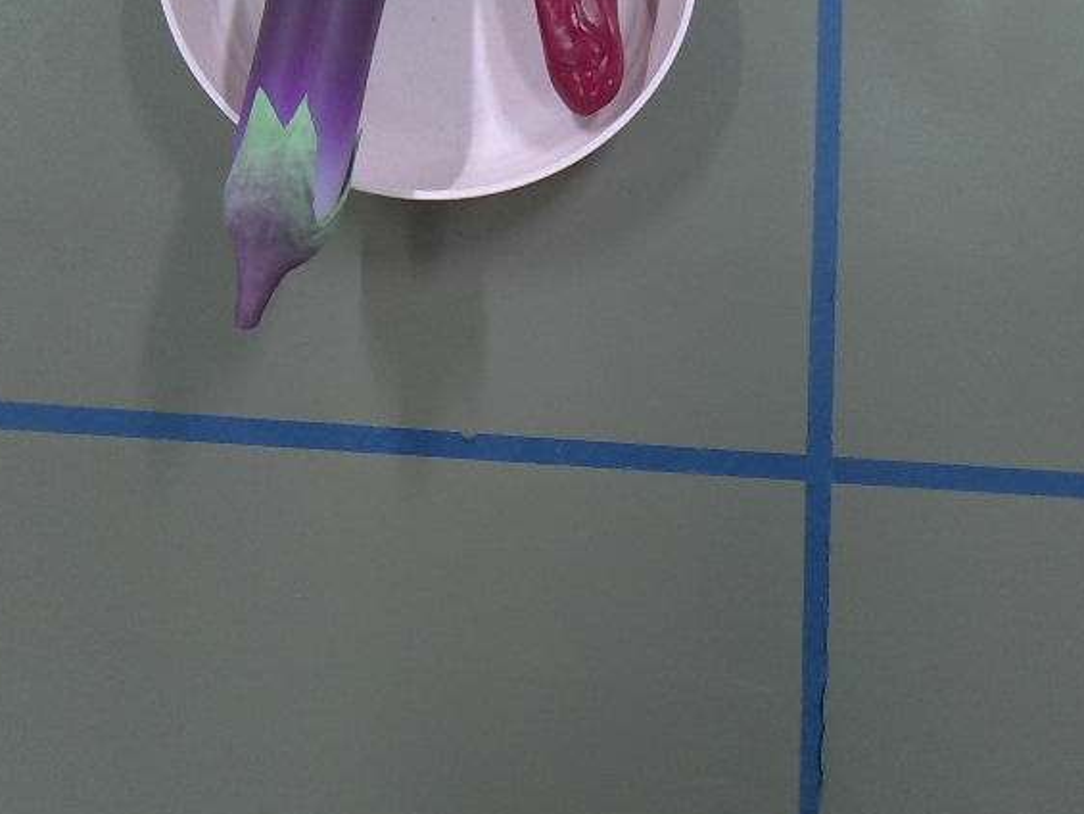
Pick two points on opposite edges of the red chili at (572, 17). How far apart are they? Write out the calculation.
True size ~ 2.9 cm
Opposite edges: (537, 18), (616, 17)
Size in pixels = sqrt((616 - 537)**2 + (18 - 17)**2) = 79 px
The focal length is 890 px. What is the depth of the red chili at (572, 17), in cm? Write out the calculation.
Depth = focal length * true size / size in pixels = 890 * 2.9 / 79 = 32.7 cm
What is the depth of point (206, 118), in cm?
34.1
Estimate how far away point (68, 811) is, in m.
0.309
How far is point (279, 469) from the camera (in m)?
0.328
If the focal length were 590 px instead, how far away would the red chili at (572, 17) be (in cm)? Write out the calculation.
Depth = focal length * true size / size in pixels = 590 * 2.9 / 79 = 21.7 cm
